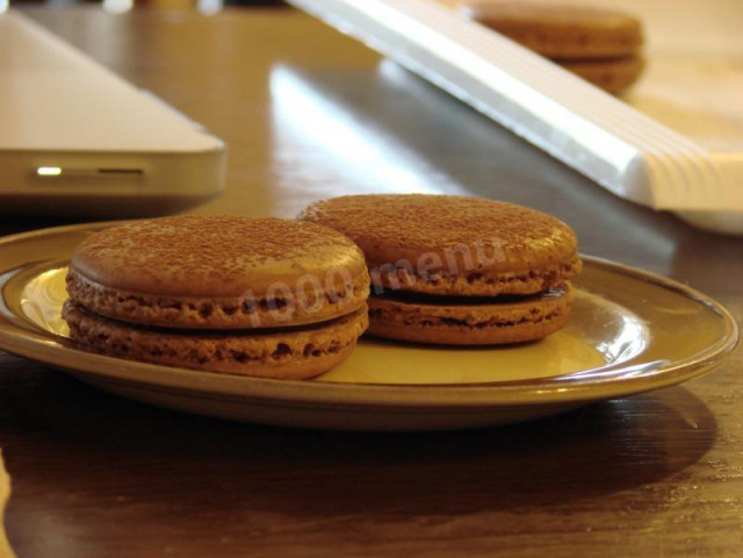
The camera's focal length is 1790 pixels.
[request] Depth of the macaron at (221, 294) from the viewer?
[reply] 11.9 inches.
[request] Say the depth of the macaron bottom shell at (223, 345).
[reply] Its depth is about 11.9 inches.
[request] how far away is the spot at (452, 300) from the camera in this shot
[reply] It's 14.0 inches away.
